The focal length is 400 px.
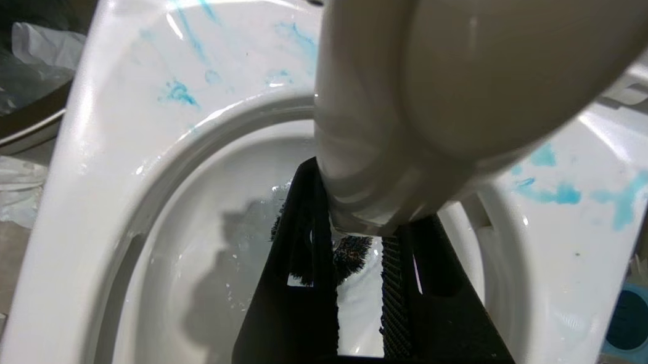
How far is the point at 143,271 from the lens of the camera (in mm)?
304

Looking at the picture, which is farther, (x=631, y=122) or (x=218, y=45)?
(x=631, y=122)

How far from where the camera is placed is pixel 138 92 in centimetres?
24.6

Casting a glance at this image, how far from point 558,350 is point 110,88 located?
0.342m

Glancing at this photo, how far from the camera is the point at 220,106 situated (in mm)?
253

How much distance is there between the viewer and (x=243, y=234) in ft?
1.290

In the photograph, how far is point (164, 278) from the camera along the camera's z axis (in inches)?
13.07

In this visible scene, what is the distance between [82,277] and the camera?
232 mm

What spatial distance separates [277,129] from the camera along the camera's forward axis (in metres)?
0.321

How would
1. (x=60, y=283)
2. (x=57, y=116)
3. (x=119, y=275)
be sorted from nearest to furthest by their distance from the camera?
(x=60, y=283)
(x=119, y=275)
(x=57, y=116)

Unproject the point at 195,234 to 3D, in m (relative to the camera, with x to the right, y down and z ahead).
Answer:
(-0.114, 0.047, 0.352)

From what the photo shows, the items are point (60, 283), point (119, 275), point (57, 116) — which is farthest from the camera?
point (57, 116)

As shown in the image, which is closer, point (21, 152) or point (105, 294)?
point (105, 294)

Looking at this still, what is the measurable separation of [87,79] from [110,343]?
17.9 centimetres

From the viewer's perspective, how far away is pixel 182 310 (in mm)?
353

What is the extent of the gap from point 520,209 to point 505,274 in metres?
0.056

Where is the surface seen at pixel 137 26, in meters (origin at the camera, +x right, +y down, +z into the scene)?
(-0.117, -0.098, 0.250)

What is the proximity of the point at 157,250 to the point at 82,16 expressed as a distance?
0.787 ft

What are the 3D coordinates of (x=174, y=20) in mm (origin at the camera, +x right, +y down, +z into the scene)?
(-95, -103, 253)

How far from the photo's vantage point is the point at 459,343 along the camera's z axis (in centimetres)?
7.5

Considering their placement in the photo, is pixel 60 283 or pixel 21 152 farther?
pixel 21 152

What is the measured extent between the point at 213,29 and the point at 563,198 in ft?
0.867

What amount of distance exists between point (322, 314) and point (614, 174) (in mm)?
297
